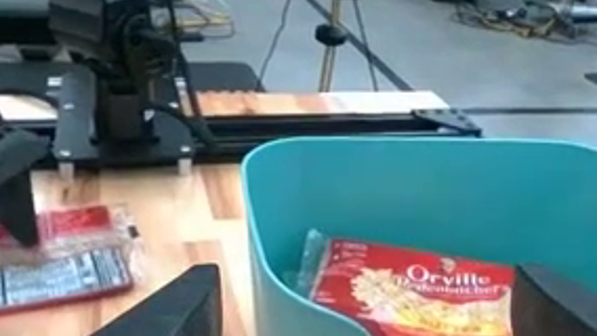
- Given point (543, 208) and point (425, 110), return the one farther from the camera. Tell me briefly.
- Point (425, 110).
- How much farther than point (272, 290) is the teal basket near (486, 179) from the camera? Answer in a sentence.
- That's about 16.3 centimeters.
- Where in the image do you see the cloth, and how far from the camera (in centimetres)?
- I can't see the cloth here.
